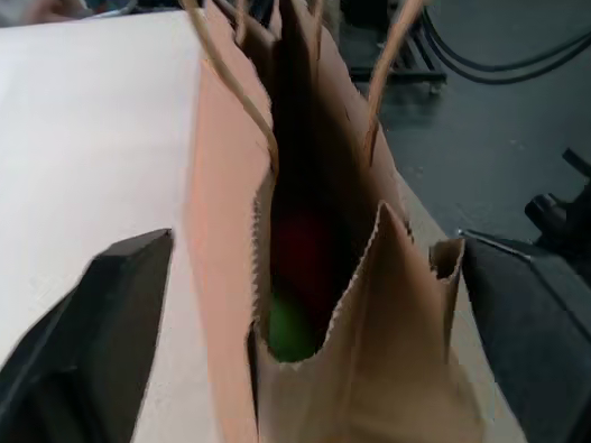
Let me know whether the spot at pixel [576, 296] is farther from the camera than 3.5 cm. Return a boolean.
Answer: true
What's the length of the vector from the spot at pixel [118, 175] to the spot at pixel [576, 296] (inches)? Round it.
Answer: about 12 in
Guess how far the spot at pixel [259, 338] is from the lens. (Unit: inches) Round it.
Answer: about 3 in
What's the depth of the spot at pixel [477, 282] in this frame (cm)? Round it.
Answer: about 9 cm
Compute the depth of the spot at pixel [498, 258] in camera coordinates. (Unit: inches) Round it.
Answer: about 3 in
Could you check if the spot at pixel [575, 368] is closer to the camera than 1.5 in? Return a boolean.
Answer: false
